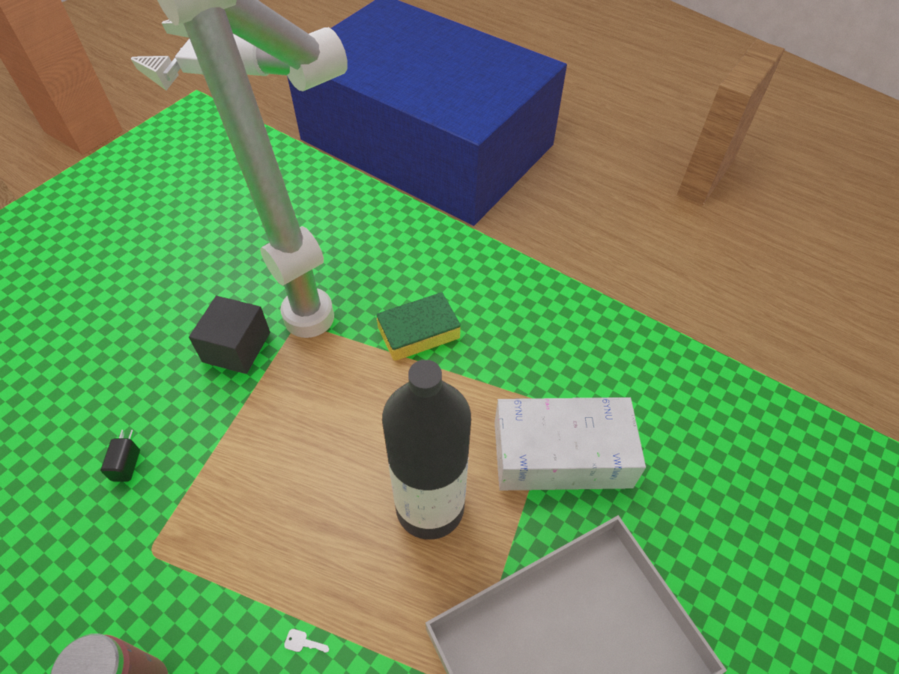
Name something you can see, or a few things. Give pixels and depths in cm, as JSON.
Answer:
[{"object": "key", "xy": [302, 642], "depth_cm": 71.7}, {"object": "bottle", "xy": [428, 451], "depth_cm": 59.8}]

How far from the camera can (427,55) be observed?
2.399 metres

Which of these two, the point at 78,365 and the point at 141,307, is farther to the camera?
the point at 141,307

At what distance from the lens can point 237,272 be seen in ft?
3.427

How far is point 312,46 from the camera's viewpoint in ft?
2.550

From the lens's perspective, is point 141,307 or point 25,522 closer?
point 25,522

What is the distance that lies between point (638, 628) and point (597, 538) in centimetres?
10.8

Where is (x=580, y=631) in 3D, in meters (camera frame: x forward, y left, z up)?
(0.727, -0.149, -0.335)

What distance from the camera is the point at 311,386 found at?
3.012ft

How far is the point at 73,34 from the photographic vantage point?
2.346 metres

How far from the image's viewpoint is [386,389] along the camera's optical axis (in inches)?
36.08

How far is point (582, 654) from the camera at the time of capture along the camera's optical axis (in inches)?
28.07

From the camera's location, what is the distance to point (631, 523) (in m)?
0.805

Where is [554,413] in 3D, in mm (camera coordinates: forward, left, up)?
(821, -134, -98)

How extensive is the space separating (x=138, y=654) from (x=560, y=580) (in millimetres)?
459

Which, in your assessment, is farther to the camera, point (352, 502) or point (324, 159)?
point (324, 159)

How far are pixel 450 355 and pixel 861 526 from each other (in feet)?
1.899

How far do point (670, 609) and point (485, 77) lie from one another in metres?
2.022
